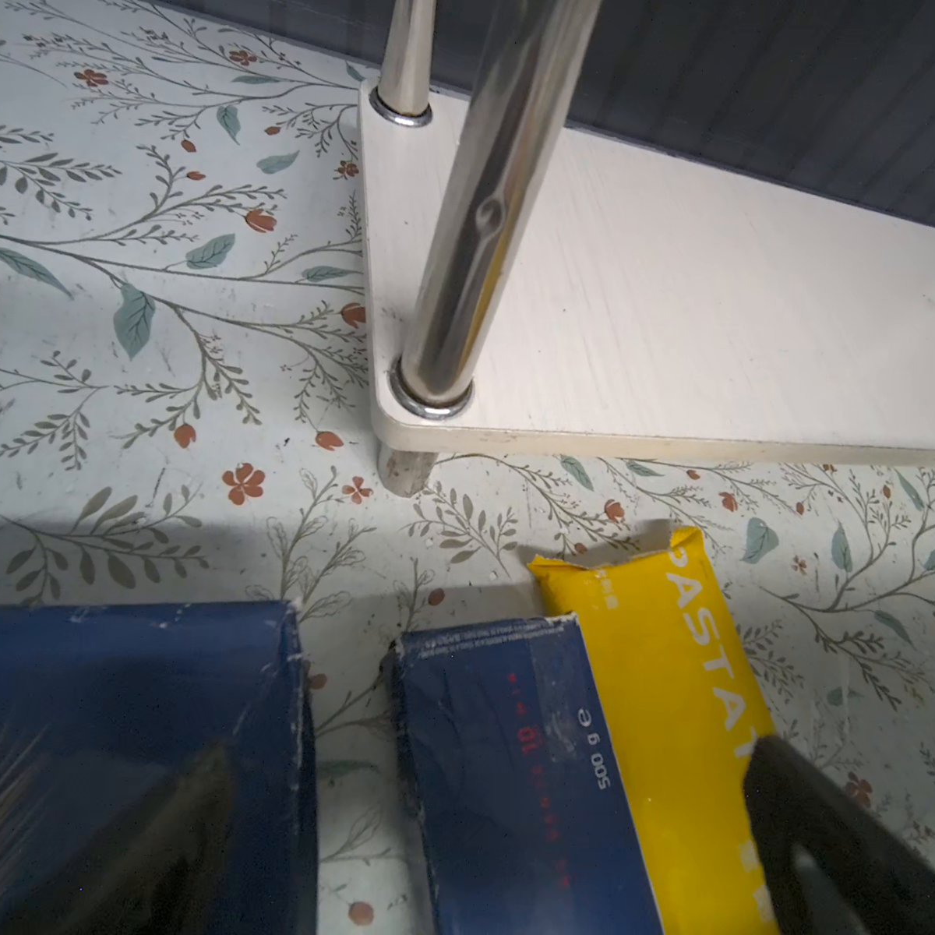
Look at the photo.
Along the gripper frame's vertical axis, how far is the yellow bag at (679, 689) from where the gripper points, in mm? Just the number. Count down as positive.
80
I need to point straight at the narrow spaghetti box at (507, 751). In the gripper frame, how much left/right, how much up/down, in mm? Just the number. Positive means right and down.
(7, 63)
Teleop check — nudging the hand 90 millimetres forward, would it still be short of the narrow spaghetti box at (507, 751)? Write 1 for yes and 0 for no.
0
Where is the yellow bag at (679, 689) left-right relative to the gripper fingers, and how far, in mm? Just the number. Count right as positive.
77
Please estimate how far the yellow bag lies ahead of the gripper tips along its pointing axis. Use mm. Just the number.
88
